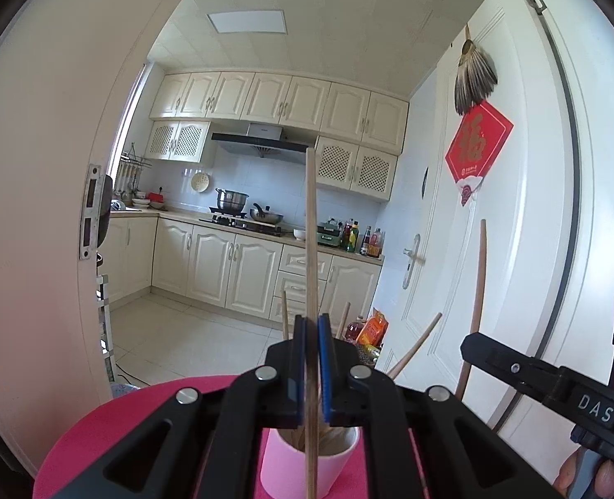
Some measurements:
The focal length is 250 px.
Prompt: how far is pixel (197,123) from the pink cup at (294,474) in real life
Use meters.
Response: 2.86

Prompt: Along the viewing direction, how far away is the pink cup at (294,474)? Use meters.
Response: 0.15

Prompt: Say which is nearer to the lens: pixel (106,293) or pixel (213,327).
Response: pixel (106,293)

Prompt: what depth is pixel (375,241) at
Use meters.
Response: 2.34

